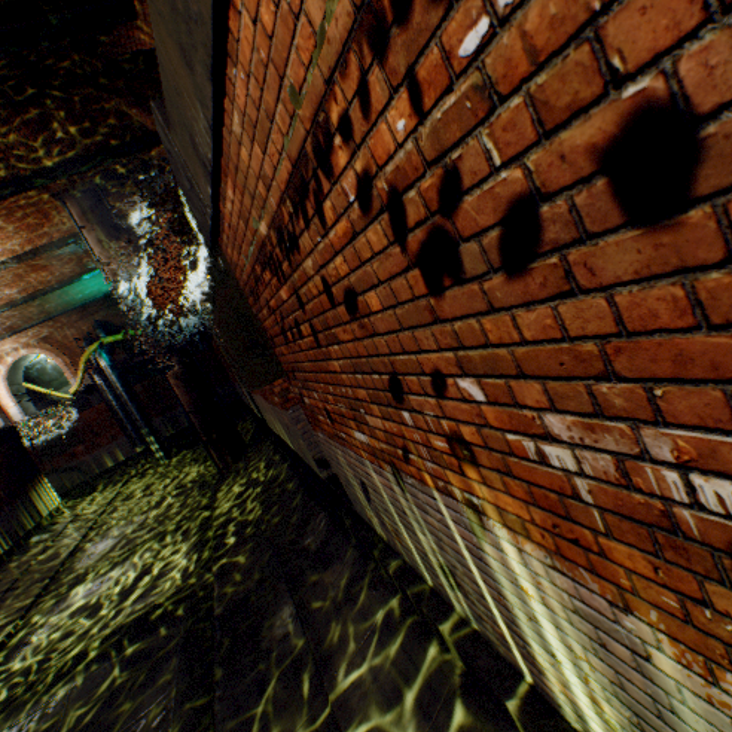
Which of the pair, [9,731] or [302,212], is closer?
[302,212]

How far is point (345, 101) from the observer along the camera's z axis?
1.39m

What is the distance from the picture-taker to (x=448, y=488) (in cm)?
232

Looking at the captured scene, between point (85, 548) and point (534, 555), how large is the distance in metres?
18.0

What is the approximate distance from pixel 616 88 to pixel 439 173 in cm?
51

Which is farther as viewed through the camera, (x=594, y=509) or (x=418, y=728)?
(x=418, y=728)

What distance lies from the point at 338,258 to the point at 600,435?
1346 mm

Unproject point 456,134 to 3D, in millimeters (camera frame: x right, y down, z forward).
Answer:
(200, -510, 1049)

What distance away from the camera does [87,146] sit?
1214 centimetres

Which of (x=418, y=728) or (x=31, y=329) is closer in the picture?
(x=418, y=728)

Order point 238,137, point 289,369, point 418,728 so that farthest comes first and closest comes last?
point 289,369 → point 418,728 → point 238,137

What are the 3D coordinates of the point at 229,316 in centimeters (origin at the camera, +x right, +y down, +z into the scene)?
(-229, -84, 811)

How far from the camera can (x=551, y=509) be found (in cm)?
150

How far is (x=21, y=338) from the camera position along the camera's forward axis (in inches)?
1106

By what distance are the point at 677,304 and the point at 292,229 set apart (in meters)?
2.03

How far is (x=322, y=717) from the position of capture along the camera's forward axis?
4084mm

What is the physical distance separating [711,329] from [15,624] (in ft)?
49.7

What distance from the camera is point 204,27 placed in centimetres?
195

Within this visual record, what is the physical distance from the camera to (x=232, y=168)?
9.74 ft

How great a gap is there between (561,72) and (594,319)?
0.45m

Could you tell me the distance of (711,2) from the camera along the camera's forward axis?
553mm

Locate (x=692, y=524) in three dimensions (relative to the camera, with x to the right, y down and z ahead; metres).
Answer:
(0.69, 0.33, 0.99)

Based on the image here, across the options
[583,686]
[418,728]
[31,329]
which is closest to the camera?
[583,686]
